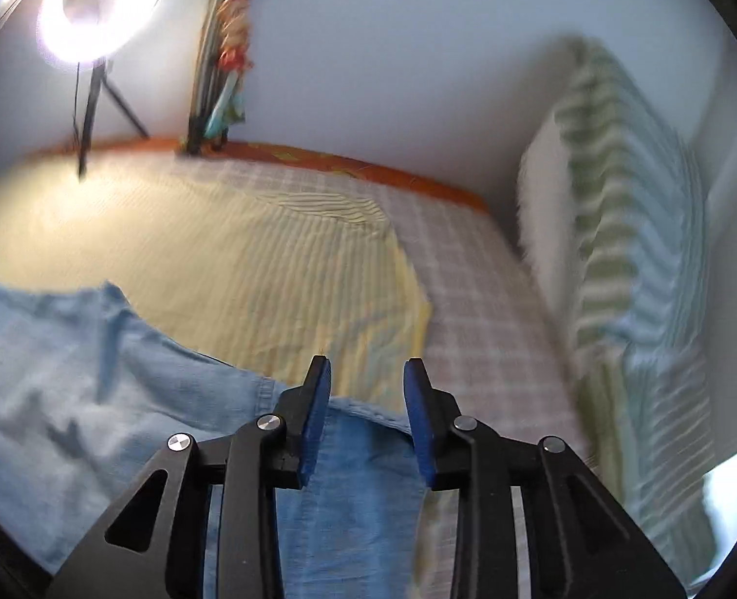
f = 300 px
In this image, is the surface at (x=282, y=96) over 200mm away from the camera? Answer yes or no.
Yes

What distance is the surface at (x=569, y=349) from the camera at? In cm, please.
About 34.7cm

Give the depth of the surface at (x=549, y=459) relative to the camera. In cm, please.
About 5.9cm

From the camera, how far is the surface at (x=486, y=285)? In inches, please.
About 15.1in

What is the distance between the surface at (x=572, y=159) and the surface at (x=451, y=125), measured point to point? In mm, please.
About 231mm

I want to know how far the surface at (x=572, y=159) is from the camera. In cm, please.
About 36.7cm

